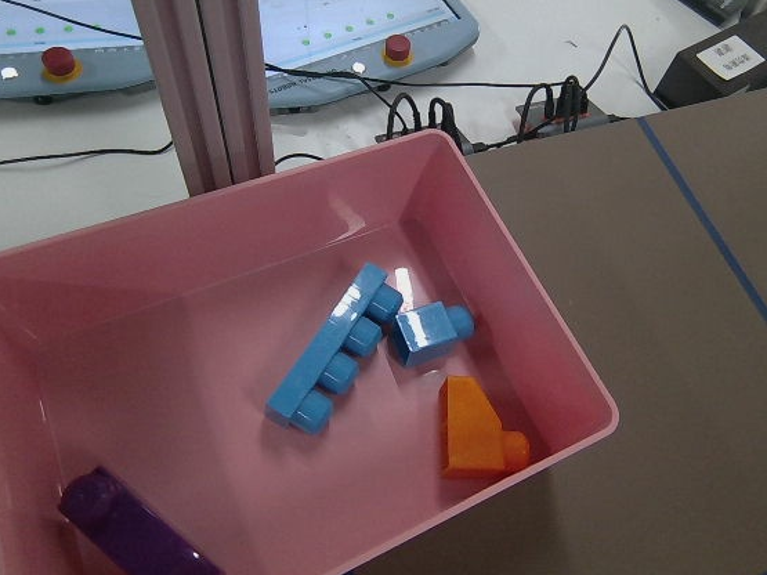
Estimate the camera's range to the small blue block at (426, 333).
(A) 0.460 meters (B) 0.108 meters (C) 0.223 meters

A

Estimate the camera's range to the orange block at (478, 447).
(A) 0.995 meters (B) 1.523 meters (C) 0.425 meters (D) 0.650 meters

C

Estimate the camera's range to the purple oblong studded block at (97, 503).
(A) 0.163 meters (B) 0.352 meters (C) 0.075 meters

B

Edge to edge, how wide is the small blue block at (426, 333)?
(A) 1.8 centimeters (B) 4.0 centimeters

B

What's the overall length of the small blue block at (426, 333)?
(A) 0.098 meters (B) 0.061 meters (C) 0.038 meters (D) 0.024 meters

B

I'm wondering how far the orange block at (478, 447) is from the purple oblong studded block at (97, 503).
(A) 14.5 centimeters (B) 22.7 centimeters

B

